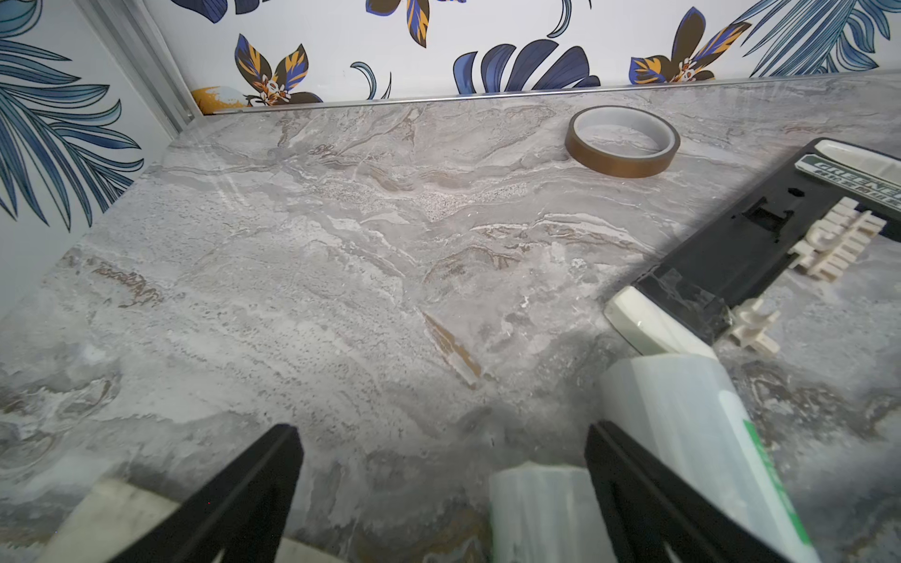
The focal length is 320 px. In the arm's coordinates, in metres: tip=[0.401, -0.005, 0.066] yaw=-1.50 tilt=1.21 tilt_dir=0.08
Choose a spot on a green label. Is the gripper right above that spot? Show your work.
Green label: at (749, 427)
Where the gripper would land: (448, 485)
Error right in the picture ≈ 0.100 m
Error up in the picture ≈ 0.006 m
Picture right, in the arm's axes = (cos(yaw), sin(yaw)) = (cos(-1.50), sin(-1.50)) = (0.071, -0.997)
Picture up, in the arm's axes = (-sin(yaw), cos(yaw)) = (0.997, 0.071)
Move = error right × picture right + error up × picture up = 0.100 × (0.071, -0.997) + 0.006 × (0.997, 0.071) = (0.013, -0.099) m
New position = tip + move = (0.401, -0.005) + (0.013, -0.099) = (0.414, -0.104) m
Length of the move = √(0.013² + (-0.099)²) = 0.100 m
Lined up (within 0.02 m)? 0.100 ≥ 0.02, so no
